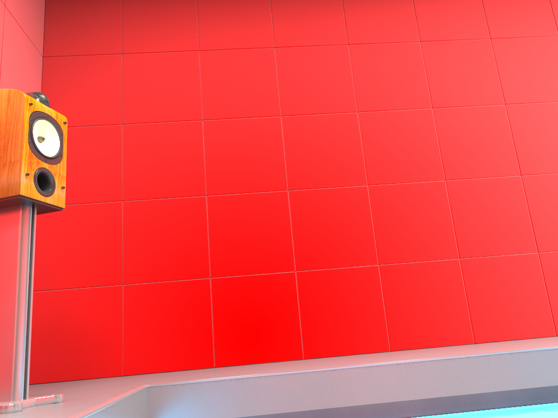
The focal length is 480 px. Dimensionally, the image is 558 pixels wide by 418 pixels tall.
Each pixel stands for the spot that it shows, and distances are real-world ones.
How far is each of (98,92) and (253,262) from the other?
1.46 m

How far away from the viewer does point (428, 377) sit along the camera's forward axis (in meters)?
1.97

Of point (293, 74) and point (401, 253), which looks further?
point (293, 74)

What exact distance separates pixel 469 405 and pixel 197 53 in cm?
256

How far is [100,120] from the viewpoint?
3021 mm

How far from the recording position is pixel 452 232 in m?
2.97

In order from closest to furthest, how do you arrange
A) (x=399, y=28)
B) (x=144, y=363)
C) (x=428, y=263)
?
1. (x=144, y=363)
2. (x=428, y=263)
3. (x=399, y=28)

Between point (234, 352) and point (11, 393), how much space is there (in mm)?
1396

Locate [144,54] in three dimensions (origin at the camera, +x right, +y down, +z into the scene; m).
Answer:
(-0.88, -1.01, 3.16)

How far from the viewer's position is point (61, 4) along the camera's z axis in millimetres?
3214

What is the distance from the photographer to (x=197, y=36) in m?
3.21

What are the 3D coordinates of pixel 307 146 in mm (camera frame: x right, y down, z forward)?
(181, -394, 3055)

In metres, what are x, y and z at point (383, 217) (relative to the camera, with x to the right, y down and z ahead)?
(0.64, 0.05, 2.97)

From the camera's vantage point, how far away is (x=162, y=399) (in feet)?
6.19

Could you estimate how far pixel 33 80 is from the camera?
9.63ft

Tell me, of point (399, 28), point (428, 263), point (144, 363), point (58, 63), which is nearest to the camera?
point (144, 363)

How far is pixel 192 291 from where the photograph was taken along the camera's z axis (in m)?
2.78

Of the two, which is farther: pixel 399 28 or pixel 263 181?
pixel 399 28

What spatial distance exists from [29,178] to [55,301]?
139 centimetres

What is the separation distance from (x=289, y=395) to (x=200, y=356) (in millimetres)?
915

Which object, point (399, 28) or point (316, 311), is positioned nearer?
point (316, 311)

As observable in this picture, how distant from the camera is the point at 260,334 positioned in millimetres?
2744

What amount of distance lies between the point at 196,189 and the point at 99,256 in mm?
682
